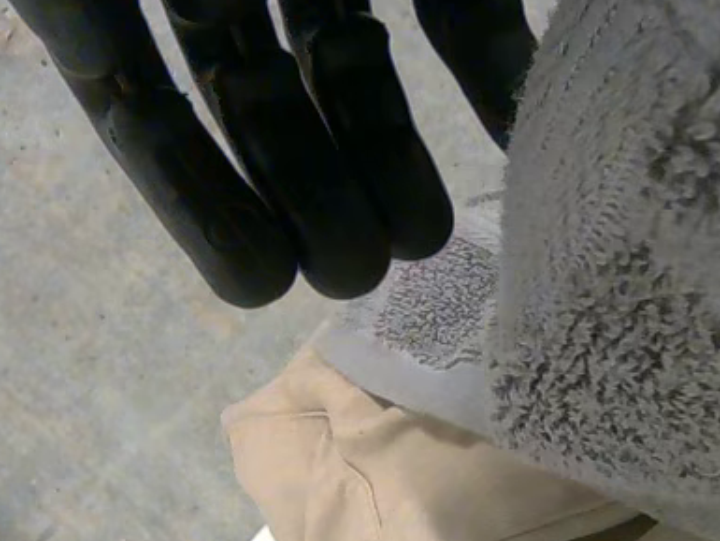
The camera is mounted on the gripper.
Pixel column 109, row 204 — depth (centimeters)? The depth is 59.6cm.
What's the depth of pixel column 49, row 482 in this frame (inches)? Maybe 24.3in.
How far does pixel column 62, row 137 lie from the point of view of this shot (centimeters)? That's 58.6cm.
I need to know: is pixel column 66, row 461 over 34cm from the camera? yes
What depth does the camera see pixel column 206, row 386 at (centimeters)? 62.2cm from the camera.
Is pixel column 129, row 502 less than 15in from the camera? no
